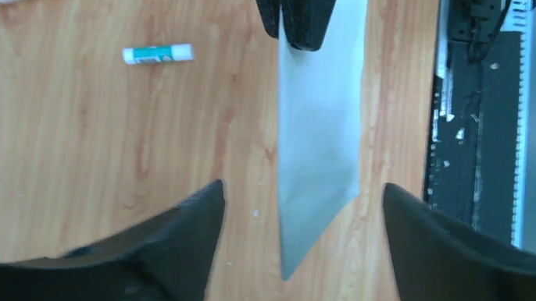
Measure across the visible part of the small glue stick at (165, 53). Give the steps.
Real size ~ 8.5 cm
Endpoints: (122, 57), (192, 51)
Size in the image = sqrt((192 - 122)**2 + (57 - 51)**2) = 70 px
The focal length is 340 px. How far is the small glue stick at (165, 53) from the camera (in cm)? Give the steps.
Depth = focal length * real size / size in the image = 340 * 8.5 / 70 = 41.3 cm
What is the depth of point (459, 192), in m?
0.44
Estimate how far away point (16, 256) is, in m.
0.41
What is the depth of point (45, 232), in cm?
41.1
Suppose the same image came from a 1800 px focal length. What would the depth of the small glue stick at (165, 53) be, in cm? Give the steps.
Depth = focal length * real size / size in the image = 1800 * 8.5 / 70 = 218.6 cm
